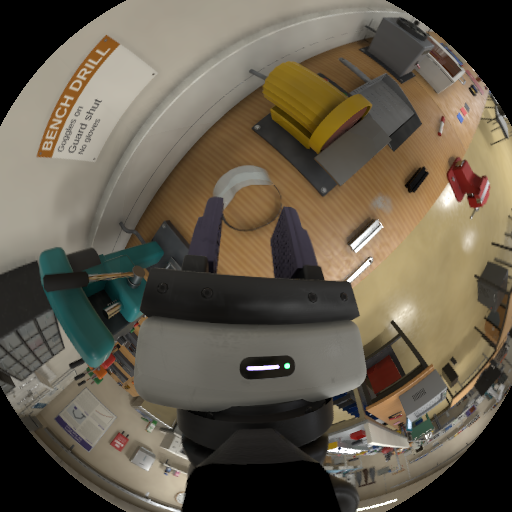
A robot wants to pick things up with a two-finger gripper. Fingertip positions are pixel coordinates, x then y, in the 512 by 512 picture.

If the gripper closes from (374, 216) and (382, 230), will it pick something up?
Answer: No

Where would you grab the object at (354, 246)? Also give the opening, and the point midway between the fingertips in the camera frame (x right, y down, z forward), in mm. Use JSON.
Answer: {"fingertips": [[354, 228], [374, 238]], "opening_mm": 72, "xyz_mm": [305, -63, 414]}

